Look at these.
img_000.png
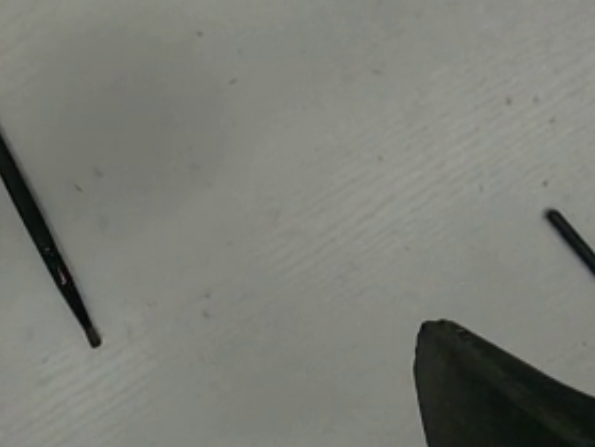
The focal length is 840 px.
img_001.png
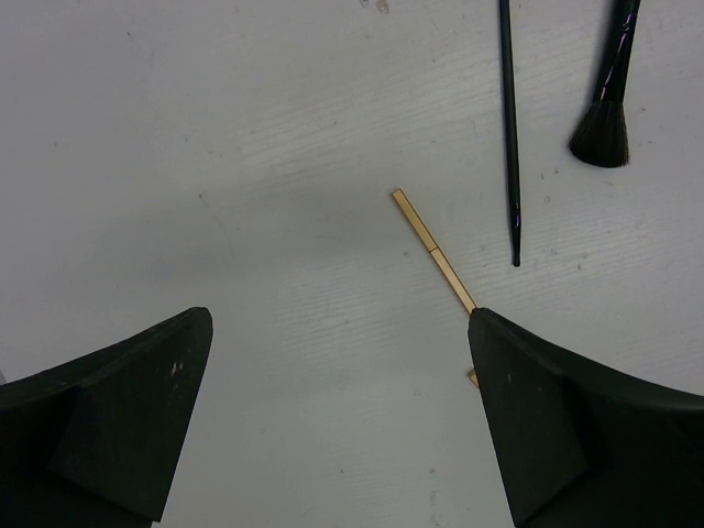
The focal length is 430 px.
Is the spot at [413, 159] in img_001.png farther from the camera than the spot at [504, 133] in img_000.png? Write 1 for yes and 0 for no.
0
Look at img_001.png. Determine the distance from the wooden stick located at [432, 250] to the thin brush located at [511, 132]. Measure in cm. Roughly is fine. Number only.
8
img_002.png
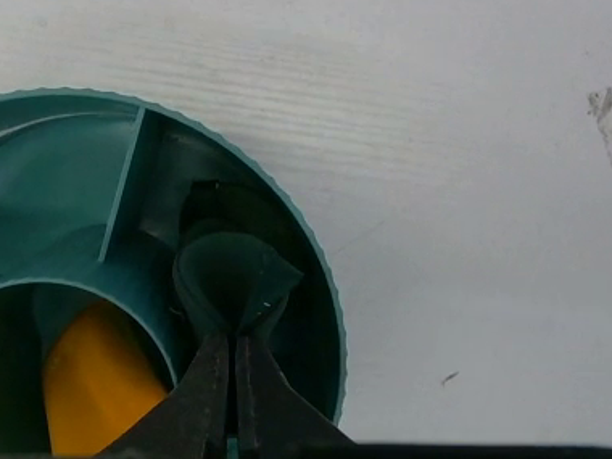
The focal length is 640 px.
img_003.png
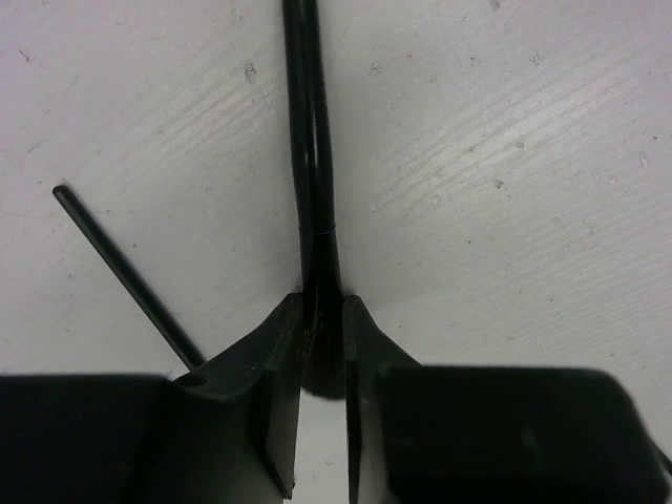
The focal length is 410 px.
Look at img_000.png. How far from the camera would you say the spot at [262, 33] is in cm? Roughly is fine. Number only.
26
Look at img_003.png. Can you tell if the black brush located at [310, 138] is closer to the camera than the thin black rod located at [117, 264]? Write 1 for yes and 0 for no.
1
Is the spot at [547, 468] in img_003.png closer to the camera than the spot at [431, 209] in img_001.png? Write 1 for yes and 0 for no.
1
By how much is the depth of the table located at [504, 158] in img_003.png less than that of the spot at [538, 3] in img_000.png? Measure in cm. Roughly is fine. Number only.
15
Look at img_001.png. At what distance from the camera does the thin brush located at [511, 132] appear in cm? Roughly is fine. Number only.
23
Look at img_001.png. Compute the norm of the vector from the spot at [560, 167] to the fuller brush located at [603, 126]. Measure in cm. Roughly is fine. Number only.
3
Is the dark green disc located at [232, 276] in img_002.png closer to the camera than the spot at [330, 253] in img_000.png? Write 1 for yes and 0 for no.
1
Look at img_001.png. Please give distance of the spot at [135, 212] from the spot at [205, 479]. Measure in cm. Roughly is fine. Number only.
19
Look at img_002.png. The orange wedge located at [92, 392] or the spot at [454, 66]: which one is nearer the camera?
orange wedge located at [92, 392]
